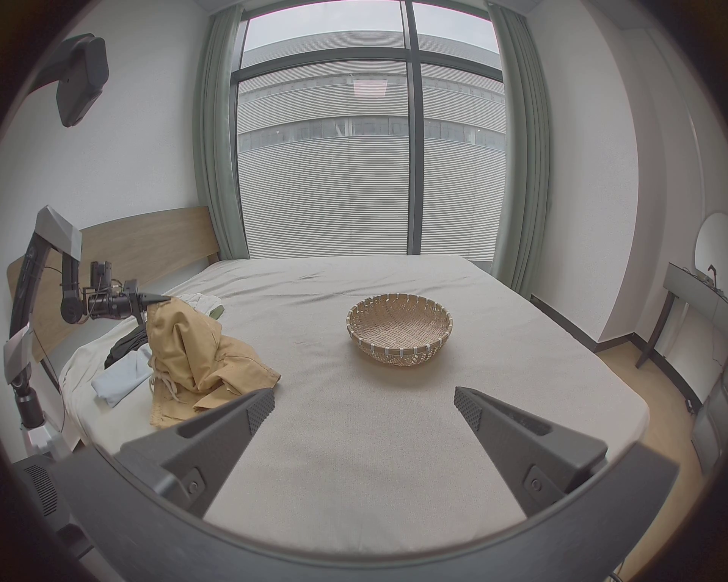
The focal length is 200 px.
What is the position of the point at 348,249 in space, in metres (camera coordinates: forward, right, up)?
(1.540, -0.118, 0.335)

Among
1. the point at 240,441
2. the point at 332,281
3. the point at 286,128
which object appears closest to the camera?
the point at 240,441

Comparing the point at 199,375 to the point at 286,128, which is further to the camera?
the point at 286,128

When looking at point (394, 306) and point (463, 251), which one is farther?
point (463, 251)

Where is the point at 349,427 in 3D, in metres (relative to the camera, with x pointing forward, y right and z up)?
(0.304, -0.025, -0.240)

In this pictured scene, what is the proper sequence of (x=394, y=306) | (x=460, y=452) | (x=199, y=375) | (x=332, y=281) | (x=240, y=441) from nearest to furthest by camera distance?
(x=240, y=441), (x=460, y=452), (x=199, y=375), (x=394, y=306), (x=332, y=281)

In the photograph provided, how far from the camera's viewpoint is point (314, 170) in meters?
1.315

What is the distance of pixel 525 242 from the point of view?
1224 mm

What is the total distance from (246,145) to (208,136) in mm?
313

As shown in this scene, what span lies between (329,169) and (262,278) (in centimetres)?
94.4

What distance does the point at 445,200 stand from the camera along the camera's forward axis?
1289mm

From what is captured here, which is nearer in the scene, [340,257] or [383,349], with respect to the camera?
[383,349]

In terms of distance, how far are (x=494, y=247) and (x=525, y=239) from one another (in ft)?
0.866

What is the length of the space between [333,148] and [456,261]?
1215mm

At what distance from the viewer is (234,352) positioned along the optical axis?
398 millimetres

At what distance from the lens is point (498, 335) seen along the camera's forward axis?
1.679ft

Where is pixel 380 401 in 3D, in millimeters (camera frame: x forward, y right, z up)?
(354, 33, -214)

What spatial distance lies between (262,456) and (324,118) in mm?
1819

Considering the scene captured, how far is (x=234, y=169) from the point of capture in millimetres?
1213

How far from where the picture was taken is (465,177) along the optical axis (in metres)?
1.209

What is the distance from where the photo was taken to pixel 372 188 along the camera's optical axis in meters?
1.375

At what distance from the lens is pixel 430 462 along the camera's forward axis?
0.235 metres

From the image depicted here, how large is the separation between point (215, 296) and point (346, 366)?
0.682 m
